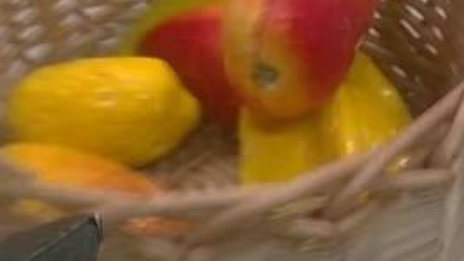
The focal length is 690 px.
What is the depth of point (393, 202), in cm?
15.3
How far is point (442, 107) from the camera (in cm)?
15.3
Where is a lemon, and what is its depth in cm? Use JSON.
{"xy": [127, 112], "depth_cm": 25.8}
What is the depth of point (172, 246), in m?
0.138
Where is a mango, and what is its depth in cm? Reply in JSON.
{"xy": [301, 9], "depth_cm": 21.8}
